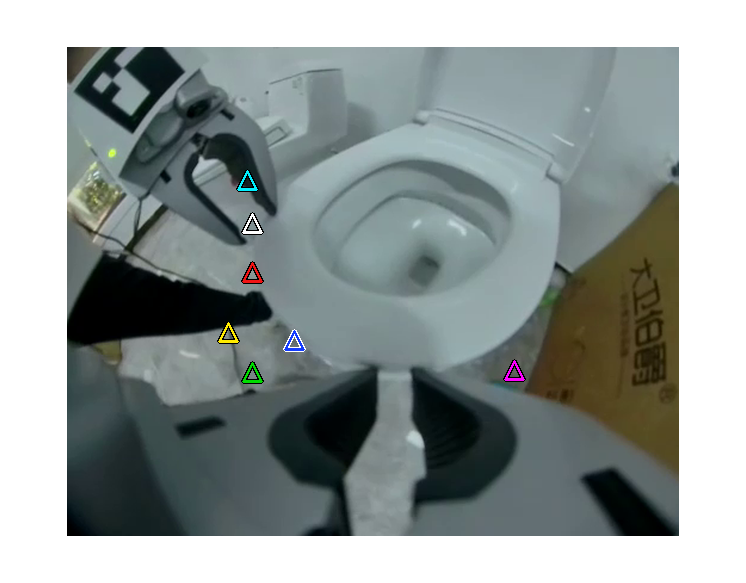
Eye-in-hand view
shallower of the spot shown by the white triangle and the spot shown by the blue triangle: The spot shown by the blue triangle
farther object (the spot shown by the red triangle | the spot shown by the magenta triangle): The spot shown by the red triangle
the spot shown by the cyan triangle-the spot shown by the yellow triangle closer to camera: The spot shown by the cyan triangle
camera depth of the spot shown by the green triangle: 0.563 m
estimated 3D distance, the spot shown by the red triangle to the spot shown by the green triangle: 0.442 m
